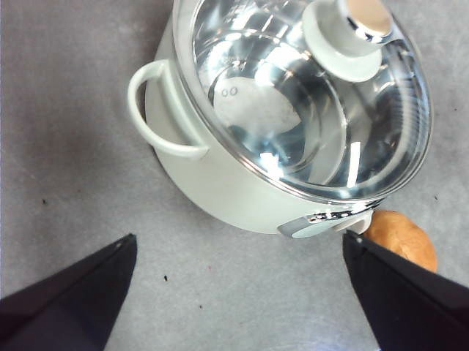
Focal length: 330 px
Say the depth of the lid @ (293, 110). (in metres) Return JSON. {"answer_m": 0.405}
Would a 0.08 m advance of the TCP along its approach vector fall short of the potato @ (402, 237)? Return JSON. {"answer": true}
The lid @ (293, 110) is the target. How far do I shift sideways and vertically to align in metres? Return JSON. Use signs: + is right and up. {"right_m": 0.065, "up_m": 0.005}
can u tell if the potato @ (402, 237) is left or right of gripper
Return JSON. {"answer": "right"}
